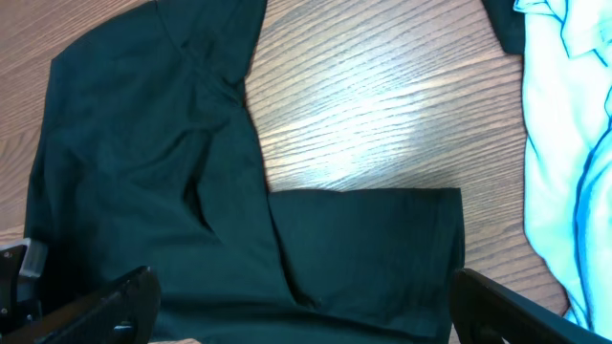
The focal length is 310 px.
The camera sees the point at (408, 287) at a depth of 32.1 centimetres.
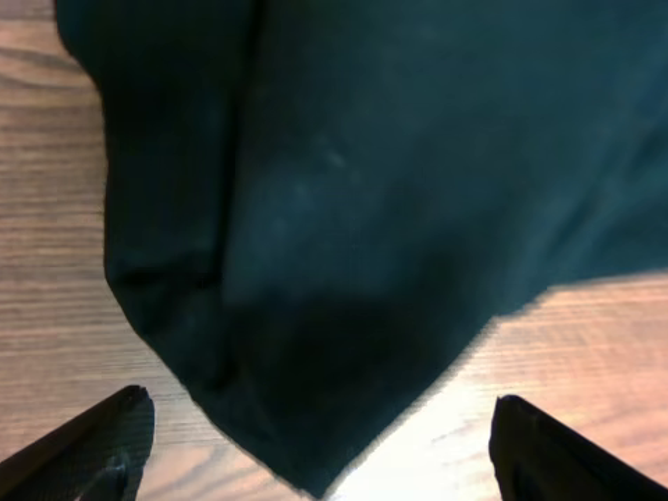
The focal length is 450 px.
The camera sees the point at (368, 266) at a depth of 12.1 centimetres.
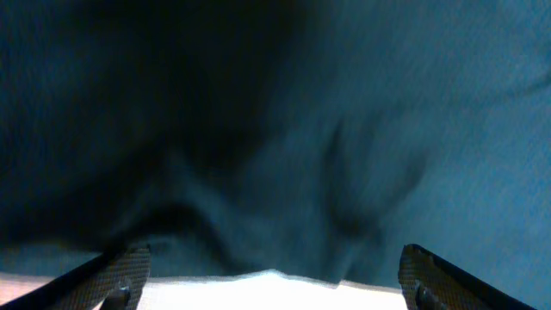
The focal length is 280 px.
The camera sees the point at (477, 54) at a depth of 10.8 centimetres.
